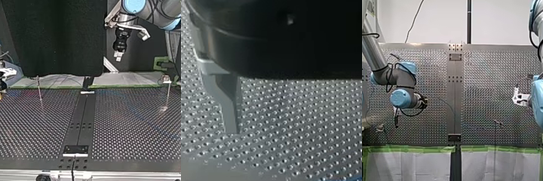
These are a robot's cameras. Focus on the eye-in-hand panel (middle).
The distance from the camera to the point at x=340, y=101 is 0.703 meters.
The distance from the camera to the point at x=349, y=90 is 0.739 meters.
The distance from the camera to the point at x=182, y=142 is 0.551 meters.
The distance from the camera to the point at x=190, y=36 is 0.806 meters.
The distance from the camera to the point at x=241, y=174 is 0.519 meters.
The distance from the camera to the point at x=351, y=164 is 0.571 meters.
